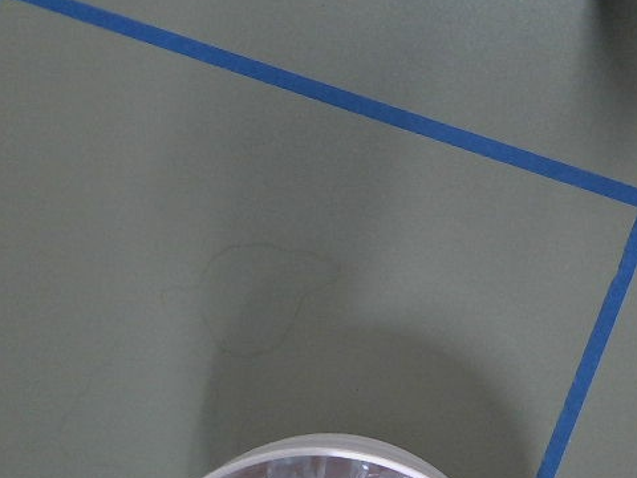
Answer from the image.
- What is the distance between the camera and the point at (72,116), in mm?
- The point at (72,116) sits about 372 millimetres away.
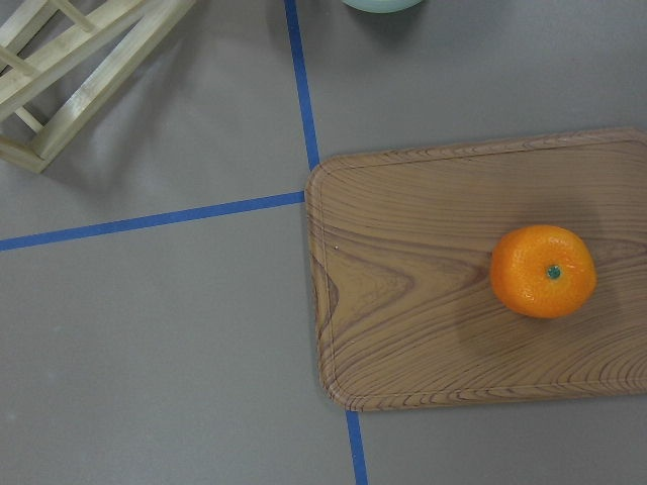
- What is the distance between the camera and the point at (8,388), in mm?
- The point at (8,388) sits about 415 millimetres away.
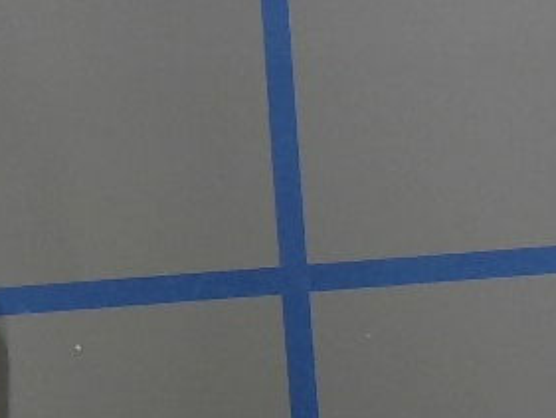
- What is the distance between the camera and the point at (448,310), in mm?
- The point at (448,310) sits about 329 millimetres away.
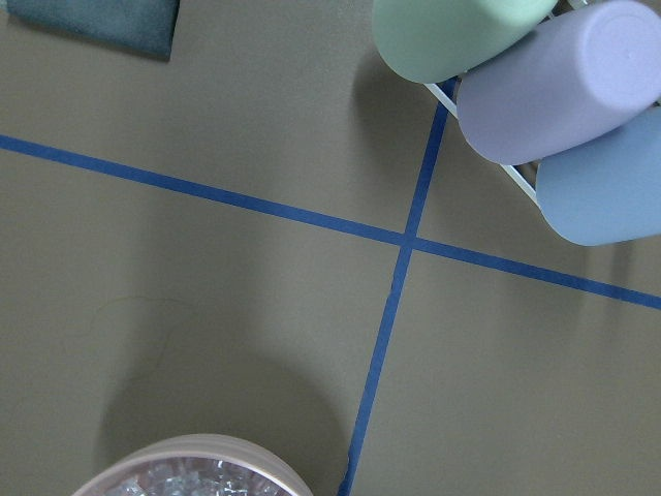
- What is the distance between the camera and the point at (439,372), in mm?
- The point at (439,372) sits about 388 millimetres away.
